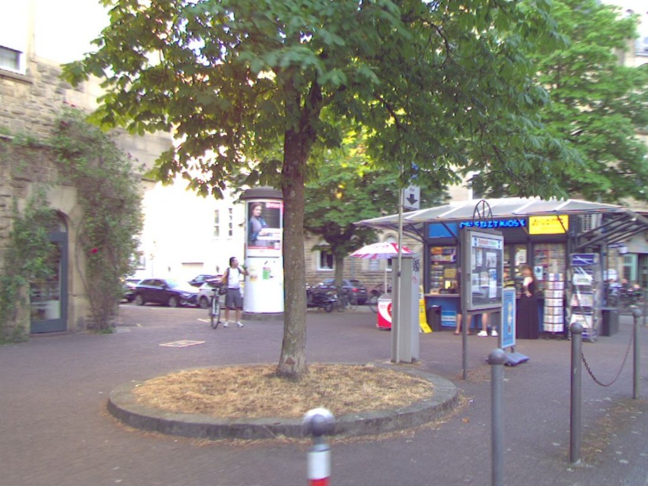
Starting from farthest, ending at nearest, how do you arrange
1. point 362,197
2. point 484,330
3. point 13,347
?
point 362,197 → point 484,330 → point 13,347

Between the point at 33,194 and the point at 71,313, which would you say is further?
the point at 71,313

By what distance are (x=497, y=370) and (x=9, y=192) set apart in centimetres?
1016

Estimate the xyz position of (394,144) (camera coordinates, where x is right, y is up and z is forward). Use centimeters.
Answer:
(104, 137, 893)

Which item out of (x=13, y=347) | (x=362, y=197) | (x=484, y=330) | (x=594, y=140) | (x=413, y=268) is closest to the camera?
(x=413, y=268)

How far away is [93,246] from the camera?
13867mm

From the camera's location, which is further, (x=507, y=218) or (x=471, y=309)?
(x=507, y=218)

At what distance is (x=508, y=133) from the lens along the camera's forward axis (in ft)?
21.8

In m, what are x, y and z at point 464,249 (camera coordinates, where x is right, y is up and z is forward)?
(1.95, -0.09, 8.37)

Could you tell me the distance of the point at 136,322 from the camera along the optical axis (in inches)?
670

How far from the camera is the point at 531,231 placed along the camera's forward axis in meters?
13.6

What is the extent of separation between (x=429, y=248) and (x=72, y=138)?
8692 mm

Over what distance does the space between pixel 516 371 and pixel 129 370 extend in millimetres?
5635

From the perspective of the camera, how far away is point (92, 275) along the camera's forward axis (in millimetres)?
14124

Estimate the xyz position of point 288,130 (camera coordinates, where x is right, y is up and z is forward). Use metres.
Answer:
(-0.40, 1.24, 7.05)

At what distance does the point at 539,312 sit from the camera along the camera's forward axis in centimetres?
1308

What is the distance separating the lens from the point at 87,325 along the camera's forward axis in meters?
14.0

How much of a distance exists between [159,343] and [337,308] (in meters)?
11.8

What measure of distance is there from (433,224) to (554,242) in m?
3.00

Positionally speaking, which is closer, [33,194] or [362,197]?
[33,194]

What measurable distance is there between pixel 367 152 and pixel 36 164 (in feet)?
24.7

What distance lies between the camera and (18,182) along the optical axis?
12848 millimetres

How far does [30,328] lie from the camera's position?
515 inches
